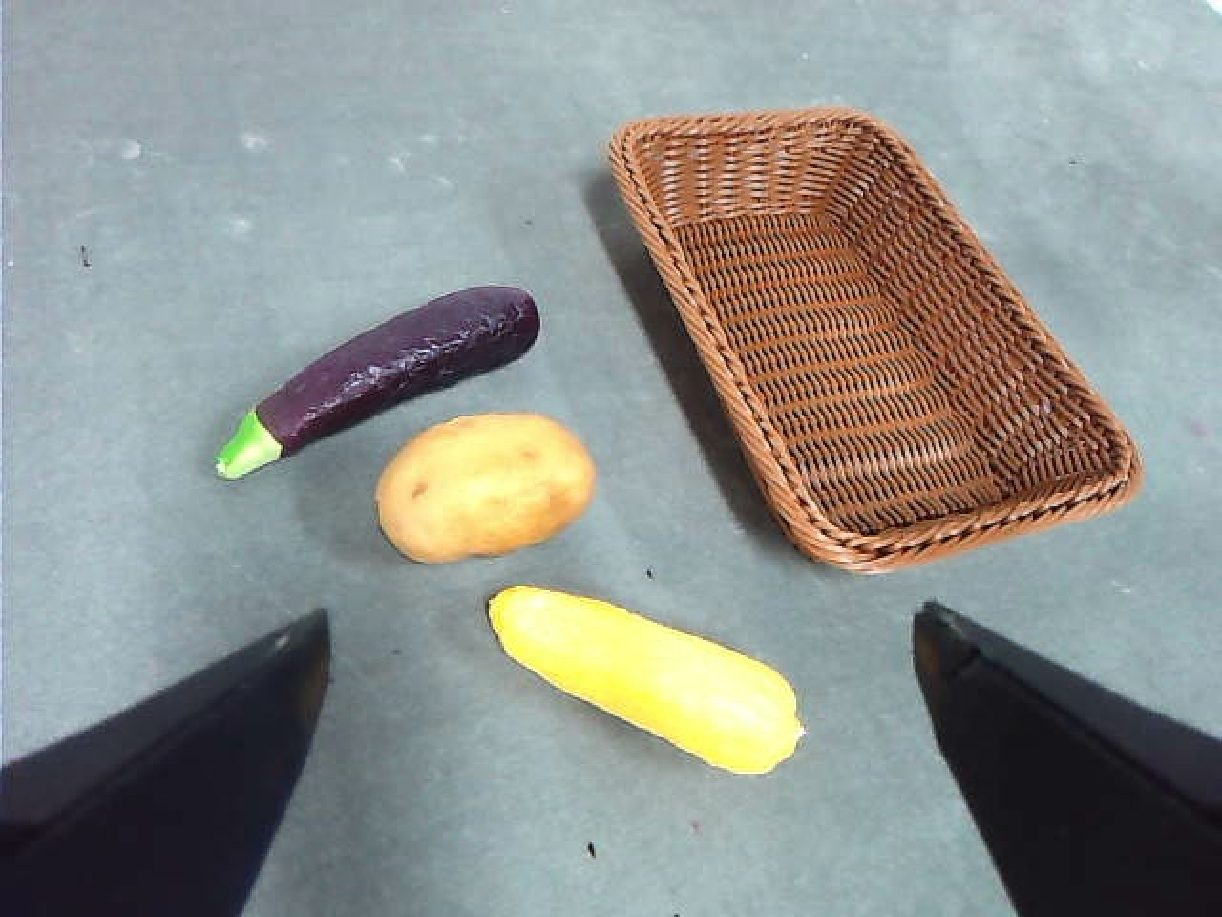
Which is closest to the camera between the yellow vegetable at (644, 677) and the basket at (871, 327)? the yellow vegetable
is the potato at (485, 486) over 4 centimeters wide yes
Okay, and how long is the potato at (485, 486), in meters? about 0.10 meters
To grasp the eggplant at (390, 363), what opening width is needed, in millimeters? about 37 millimeters
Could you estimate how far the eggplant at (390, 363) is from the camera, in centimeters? about 41 centimeters
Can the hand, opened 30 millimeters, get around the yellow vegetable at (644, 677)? no
